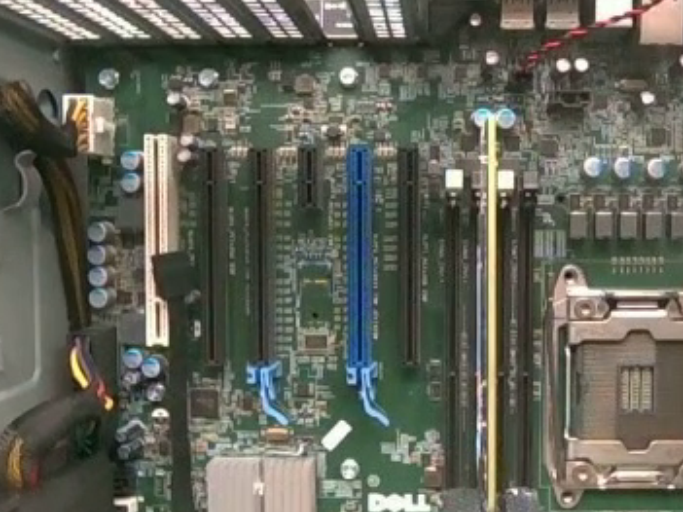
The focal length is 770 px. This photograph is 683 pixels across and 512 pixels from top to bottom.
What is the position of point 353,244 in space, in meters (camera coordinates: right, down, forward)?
(0.005, -0.005, 0.314)

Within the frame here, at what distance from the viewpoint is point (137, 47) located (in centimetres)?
33.1

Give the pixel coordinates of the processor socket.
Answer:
(635, 388)

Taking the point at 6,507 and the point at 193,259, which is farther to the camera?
the point at 193,259

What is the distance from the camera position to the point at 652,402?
30.8 centimetres

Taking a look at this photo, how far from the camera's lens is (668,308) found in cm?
30.5

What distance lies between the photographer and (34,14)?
0.28m

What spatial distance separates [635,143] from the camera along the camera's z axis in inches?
12.06

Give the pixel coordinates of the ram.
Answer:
(493, 306)

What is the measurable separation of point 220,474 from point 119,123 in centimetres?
15.2

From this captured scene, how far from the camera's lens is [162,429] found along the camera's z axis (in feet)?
1.11

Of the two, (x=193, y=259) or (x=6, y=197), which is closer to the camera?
(x=6, y=197)

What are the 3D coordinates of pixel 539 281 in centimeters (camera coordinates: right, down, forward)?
(8.3, 1.1, 31.4)

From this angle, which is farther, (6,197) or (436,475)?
(436,475)

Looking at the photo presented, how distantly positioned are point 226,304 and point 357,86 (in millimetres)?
106

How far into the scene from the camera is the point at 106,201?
0.34m

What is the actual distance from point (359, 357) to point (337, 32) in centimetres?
13.0

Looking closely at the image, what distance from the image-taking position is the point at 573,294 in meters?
0.31

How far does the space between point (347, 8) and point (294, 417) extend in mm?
168
